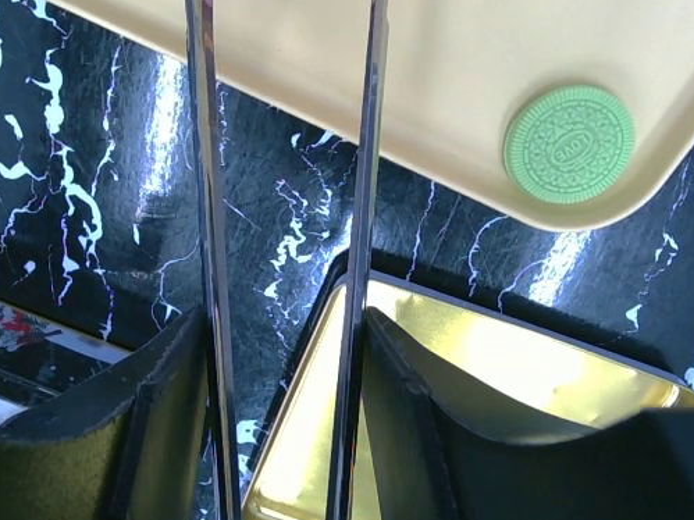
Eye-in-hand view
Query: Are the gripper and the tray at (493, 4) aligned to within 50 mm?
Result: nope
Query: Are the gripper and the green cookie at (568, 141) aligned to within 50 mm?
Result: nope
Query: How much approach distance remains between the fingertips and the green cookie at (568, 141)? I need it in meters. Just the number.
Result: 0.078
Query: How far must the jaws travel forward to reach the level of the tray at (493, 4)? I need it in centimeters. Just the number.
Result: 10.9
